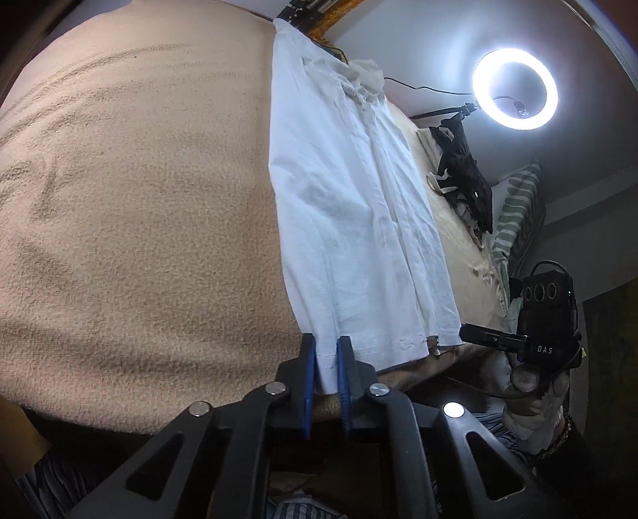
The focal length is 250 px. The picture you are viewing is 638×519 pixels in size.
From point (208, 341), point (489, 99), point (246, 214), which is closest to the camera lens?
point (208, 341)

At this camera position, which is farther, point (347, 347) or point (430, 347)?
point (430, 347)

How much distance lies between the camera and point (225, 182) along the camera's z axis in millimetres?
122

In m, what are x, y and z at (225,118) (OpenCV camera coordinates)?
(-0.067, -0.109, 0.135)

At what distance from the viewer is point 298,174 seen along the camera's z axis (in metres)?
0.151

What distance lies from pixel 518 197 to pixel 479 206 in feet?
1.755

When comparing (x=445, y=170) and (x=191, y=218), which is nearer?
(x=191, y=218)

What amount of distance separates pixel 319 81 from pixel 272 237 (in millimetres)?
243

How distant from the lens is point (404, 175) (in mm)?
264

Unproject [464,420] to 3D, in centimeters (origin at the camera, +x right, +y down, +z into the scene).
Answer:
(4.1, 4.2, 5.3)

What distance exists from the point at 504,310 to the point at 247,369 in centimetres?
75.3

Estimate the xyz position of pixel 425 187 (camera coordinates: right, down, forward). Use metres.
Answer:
(0.170, -0.143, 0.355)

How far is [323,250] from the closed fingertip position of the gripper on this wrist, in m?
0.052

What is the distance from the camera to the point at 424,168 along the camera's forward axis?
39.7 cm

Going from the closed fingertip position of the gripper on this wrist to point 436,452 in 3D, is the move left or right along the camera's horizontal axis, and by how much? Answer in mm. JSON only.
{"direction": "right", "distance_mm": 34}

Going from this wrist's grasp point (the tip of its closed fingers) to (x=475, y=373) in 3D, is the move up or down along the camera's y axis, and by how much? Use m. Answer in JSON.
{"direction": "down", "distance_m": 0.330}

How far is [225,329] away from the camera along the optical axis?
99mm

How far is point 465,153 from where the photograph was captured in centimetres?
40.2

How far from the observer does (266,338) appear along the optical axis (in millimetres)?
111

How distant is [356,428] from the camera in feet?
0.200

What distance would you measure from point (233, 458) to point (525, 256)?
152.2 centimetres

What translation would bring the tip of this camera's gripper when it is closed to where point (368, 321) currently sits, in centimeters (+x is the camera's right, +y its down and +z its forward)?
(3.0, -0.5, 2.2)

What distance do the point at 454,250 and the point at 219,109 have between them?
1.192ft

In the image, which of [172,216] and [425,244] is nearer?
[172,216]

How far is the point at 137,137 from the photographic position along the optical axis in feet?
0.294

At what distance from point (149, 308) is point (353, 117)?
28.6 cm

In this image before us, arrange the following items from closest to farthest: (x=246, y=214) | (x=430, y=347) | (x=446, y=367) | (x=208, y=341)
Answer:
(x=208, y=341)
(x=246, y=214)
(x=430, y=347)
(x=446, y=367)
